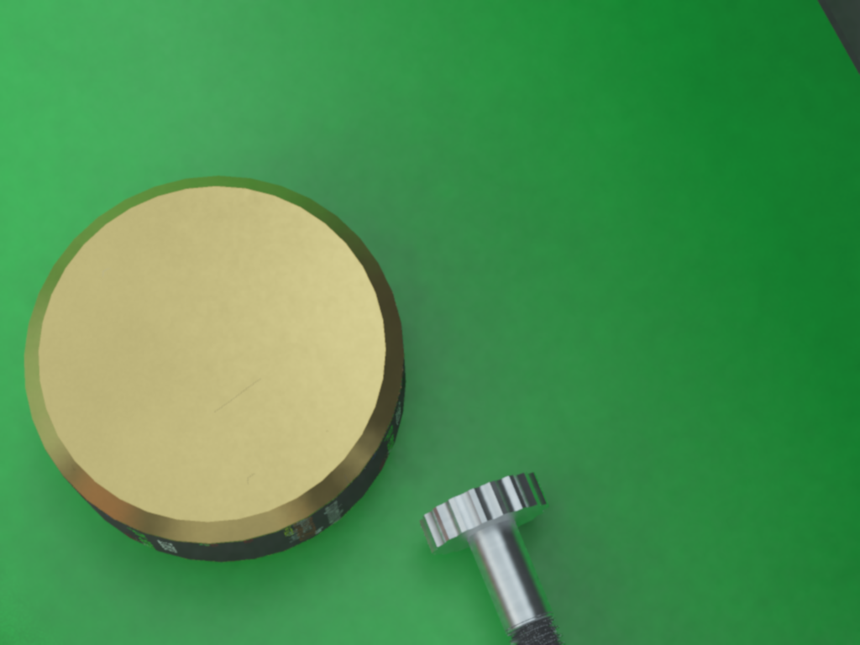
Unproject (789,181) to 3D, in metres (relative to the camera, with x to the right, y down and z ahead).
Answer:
(0.088, -0.035, 0.495)

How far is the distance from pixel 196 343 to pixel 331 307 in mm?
31

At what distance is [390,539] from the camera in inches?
18.57

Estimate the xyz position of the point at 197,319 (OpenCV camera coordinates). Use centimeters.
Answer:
(-5.2, -0.1, 45.0)

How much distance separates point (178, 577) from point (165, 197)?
8.8 centimetres

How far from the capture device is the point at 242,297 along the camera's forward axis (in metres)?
0.45

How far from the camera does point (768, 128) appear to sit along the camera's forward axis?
0.50 meters

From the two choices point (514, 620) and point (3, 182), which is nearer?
point (514, 620)

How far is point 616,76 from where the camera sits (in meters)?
0.50

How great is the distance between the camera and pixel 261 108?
0.50 metres

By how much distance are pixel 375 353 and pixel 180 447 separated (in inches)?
1.87

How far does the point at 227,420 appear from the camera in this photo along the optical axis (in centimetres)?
44.4

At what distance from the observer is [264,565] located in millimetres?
470

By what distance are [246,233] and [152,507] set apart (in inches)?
2.57

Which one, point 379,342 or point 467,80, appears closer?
point 379,342

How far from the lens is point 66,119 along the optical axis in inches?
19.69

